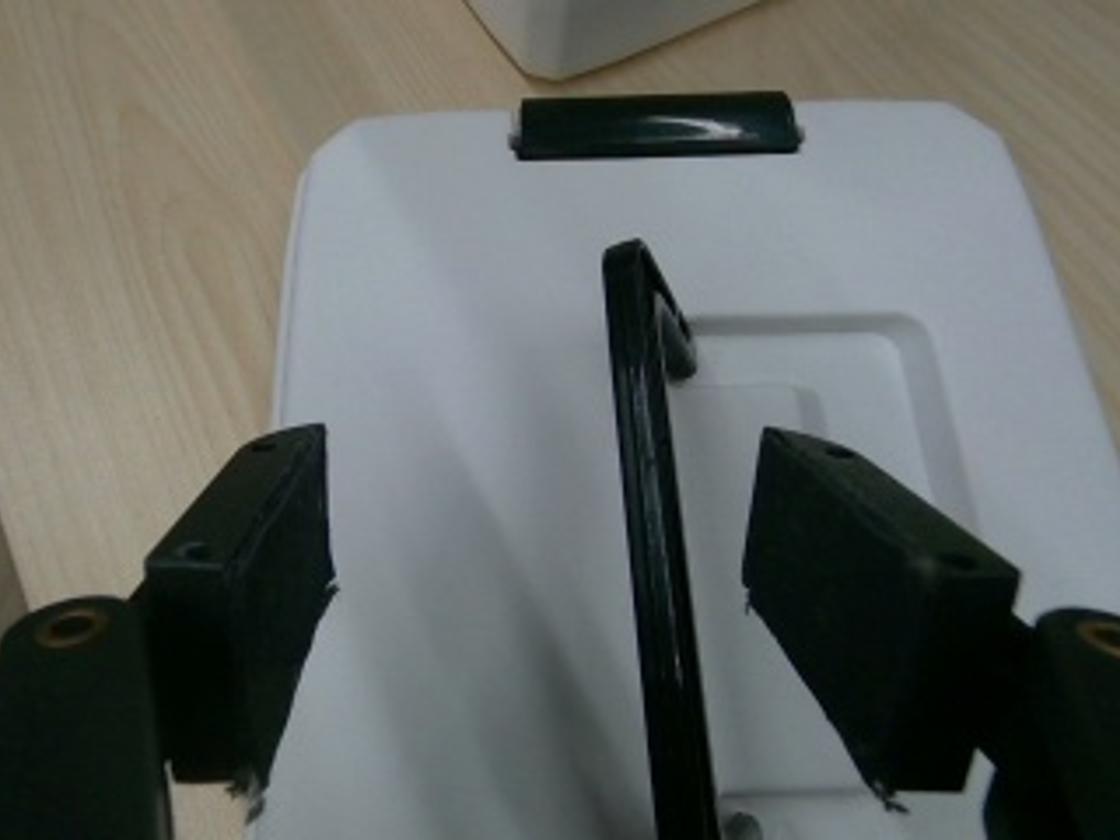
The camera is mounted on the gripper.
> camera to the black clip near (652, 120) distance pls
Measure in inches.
7.4 inches
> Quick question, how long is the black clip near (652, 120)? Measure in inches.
2.7 inches
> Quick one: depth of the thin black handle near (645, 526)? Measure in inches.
4.7 inches
